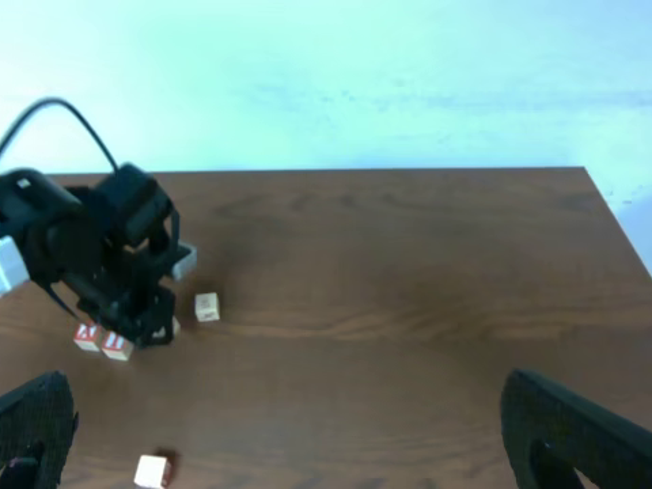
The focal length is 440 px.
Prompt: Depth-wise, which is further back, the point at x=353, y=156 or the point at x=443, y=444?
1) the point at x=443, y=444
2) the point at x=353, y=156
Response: 2

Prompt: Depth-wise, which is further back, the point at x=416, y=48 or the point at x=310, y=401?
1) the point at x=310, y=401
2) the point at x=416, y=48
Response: 2

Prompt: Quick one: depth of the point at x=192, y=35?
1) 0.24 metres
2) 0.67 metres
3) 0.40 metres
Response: 2

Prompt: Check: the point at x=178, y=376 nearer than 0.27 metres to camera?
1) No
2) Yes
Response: 1

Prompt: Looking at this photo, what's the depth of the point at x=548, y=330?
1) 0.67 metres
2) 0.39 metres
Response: 1

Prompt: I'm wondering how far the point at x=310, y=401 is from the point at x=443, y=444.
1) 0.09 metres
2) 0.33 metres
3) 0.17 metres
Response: 3

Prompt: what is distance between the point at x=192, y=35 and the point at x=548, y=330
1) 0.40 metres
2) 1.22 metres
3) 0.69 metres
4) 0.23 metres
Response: 3

